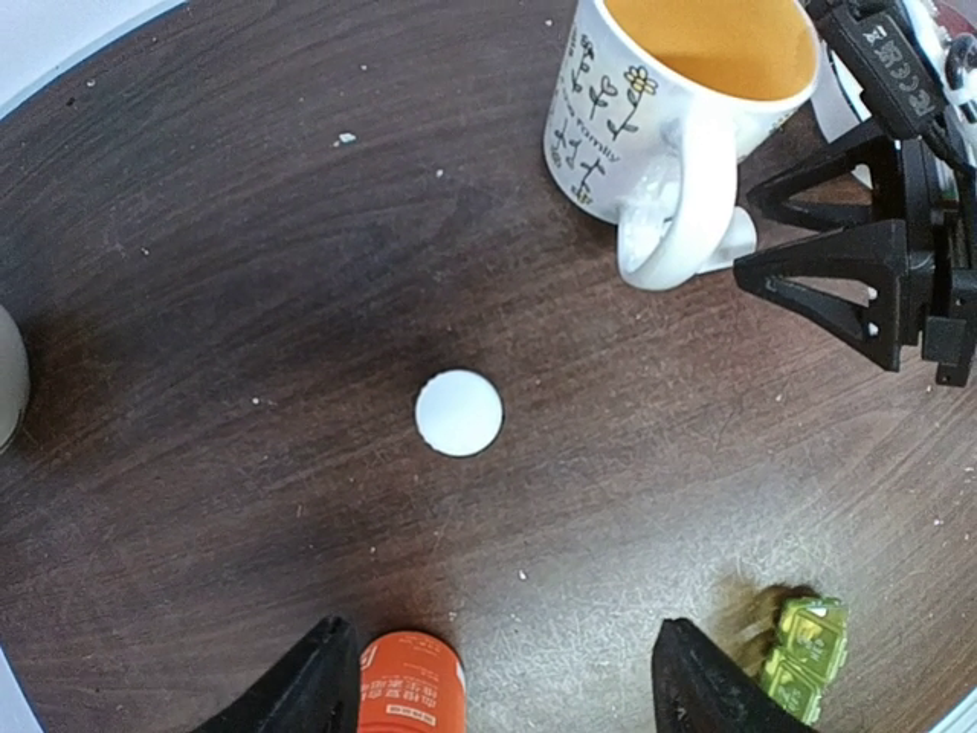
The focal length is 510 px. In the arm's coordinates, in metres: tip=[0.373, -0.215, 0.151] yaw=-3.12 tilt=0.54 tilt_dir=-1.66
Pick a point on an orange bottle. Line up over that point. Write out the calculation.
Orange bottle: at (412, 694)
Where the gripper would land: (488, 529)
Gap right in the picture: about -0.030 m
Gap up in the picture: about -0.055 m
Picture right, in the arm's axes = (cos(yaw), sin(yaw)) = (cos(-3.12), sin(-3.12)) = (-1.000, -0.022)
Picture up, in the arm's axes = (-sin(yaw), cos(yaw)) = (0.022, -1.000)
Move = gap right * picture right + gap up * picture up = -0.030 * (-1.000, -0.022) + (-0.055) * (0.022, -1.000) = (0.029, 0.056) m
Goal = tip + move = (0.373, -0.215) + (0.029, 0.056) = (0.402, -0.159) m
Length of the move = sqrt(0.029^2 + 0.056^2) = 0.063 m
Already lined up (within 0.02 m)? 0.063 >= 0.02, so no
